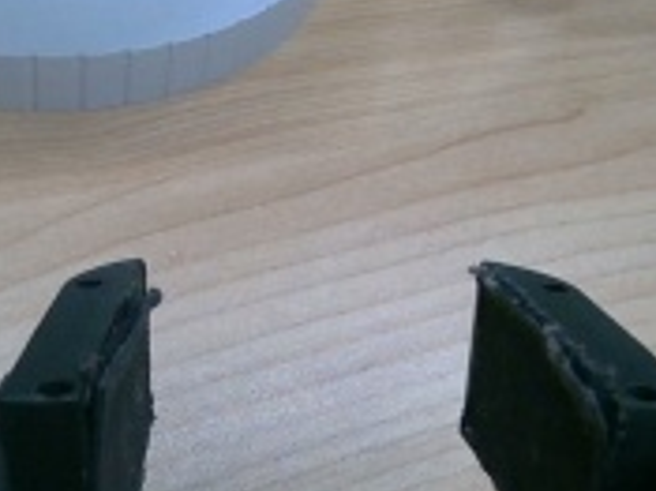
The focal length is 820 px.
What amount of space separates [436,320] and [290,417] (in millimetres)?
40

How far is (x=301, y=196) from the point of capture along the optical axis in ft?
0.590

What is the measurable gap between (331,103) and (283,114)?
0.014 m

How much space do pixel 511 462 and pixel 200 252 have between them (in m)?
0.087

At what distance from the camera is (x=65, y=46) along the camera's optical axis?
0.171 metres

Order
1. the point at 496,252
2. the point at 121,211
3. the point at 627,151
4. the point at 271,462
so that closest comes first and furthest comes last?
the point at 271,462 → the point at 121,211 → the point at 496,252 → the point at 627,151

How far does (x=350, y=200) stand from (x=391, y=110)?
3.4cm

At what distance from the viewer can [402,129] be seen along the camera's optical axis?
7.98 inches

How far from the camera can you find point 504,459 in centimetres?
9.6

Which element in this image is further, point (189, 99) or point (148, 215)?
point (189, 99)

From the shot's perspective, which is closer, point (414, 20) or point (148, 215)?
point (148, 215)

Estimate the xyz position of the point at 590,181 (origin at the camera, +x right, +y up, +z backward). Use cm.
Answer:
(6.3, 1.5, -20.8)

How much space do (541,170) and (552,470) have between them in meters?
0.132

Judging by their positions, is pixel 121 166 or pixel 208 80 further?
pixel 208 80

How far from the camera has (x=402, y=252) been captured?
6.99 inches

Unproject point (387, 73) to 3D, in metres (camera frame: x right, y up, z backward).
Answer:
(0.015, 0.044, -0.215)

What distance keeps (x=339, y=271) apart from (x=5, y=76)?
82 millimetres

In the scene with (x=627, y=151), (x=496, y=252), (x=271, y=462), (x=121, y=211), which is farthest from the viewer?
(x=627, y=151)

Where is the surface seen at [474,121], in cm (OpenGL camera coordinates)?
(3.6, 3.1, -21.1)

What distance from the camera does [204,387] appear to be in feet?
0.474

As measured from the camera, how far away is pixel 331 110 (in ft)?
0.659

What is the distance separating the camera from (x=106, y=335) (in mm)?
81

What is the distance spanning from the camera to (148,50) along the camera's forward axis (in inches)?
7.00
